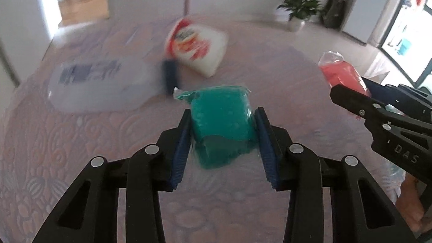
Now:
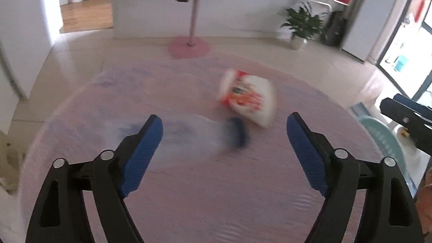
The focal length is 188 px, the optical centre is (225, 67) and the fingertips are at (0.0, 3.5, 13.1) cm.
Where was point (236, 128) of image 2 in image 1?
[164, 69]
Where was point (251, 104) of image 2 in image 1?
[193, 50]
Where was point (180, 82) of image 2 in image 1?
[136, 38]
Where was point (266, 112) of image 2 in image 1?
[209, 59]
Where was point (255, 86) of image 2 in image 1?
[200, 32]
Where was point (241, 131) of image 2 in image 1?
[171, 72]
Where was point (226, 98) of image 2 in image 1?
[170, 46]
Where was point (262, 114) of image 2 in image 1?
[204, 61]
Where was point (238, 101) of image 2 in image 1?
[180, 48]
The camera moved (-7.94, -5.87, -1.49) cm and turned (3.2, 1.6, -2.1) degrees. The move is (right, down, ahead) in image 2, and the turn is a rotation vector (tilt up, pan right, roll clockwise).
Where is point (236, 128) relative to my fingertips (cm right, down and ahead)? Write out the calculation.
Same point in image 1: (164, 69)
Lens distortion: small
With the camera's turn undone = (164, 69) rotated by (-3.2, -1.6, 2.1) degrees = (158, 77)
Shift in x = 158 - 236 = -78 px
Pixels from centre = 158 - 225 = -67 px
Depth = (focal length × move right - pixels from centre × move ahead) / shift = (188 × (-7.94) - (-67) × (-1.49)) / (-78) = (-1492.72 - 99.83) / (-78) = -1592.55 / (-78) = 20.4 cm
Right of the camera ≈ 1.2 cm
Down from the camera ≈ 6.9 cm
From the fingertips = (right, down, depth) - fingertips = (1.2, 6.9, 20.4) - (0.0, 3.5, 13.1) = (1.2, 3.4, 7.3) cm
Between the fingers? no
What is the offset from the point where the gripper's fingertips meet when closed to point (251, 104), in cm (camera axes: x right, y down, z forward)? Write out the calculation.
Same point in image 1: (193, 50)
Lens distortion: small
With the camera's turn undone = (193, 50) rotated by (-3.2, -1.6, 2.1) degrees = (188, 59)
Shift in x = 188 - 251 = -63 px
Pixels from centre = 188 - 225 = -37 px
Depth = (focal length × move right - pixels from centre × move ahead) / shift = (188 × (-7.94) - (-37) × (-1.49)) / (-63) = (-1492.72 - 55.13) / (-63) = -1547.85 / (-63) = 24.6 cm
Right of the camera = (x - centre x) × depth / focal length = (251 - 225) × 24.6 / 188 = 3.4 cm
Down from the camera = (y - centre y) × depth / focal length = (104 - 67) × 24.6 / 188 = 4.8 cm
From the fingertips = (right, down, depth) - fingertips = (3.4, 4.8, 24.6) - (0.0, 3.5, 13.1) = (3.4, 1.3, 11.5) cm
Between the fingers? no
